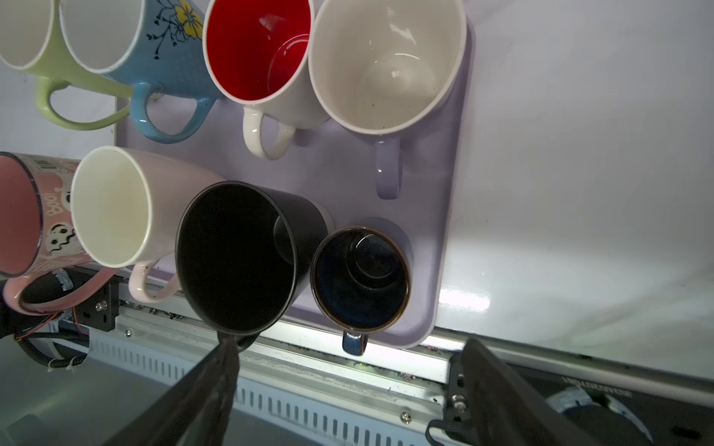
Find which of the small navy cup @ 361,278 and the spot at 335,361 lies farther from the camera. The spot at 335,361
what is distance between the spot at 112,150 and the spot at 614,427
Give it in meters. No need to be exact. 0.37 m
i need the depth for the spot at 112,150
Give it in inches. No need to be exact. 7 in
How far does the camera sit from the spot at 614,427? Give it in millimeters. 158 mm
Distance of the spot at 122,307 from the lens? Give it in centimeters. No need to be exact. 33 cm
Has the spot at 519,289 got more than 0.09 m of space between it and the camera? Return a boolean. True
